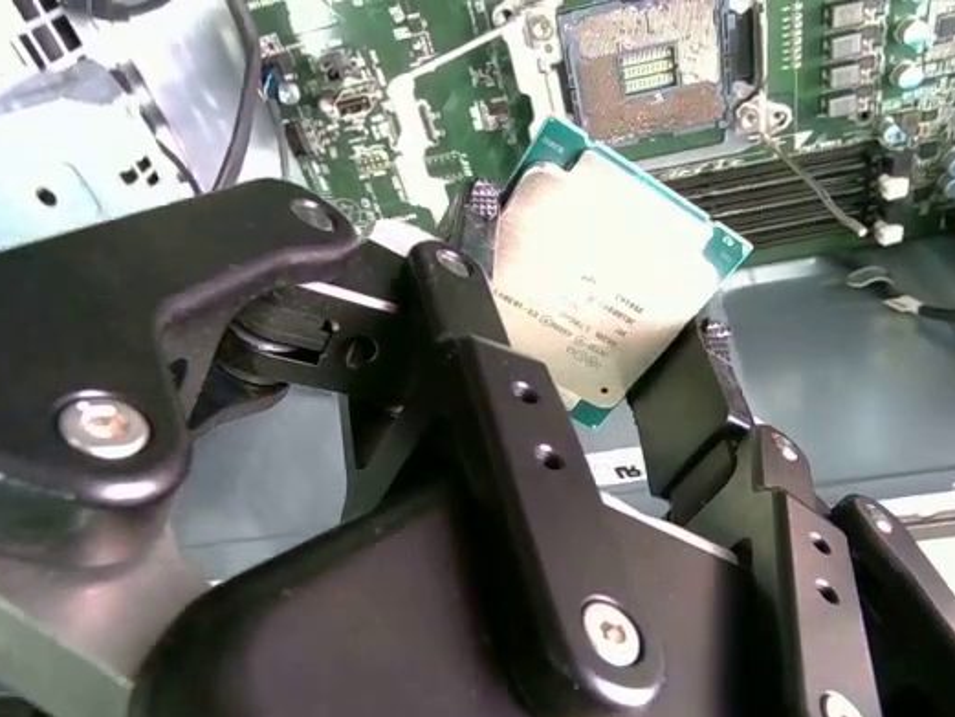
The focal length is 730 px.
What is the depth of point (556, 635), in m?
0.064
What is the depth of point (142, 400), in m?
0.065
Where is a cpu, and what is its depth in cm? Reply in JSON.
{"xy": [611, 275], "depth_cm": 14.7}
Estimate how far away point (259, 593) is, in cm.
6.1
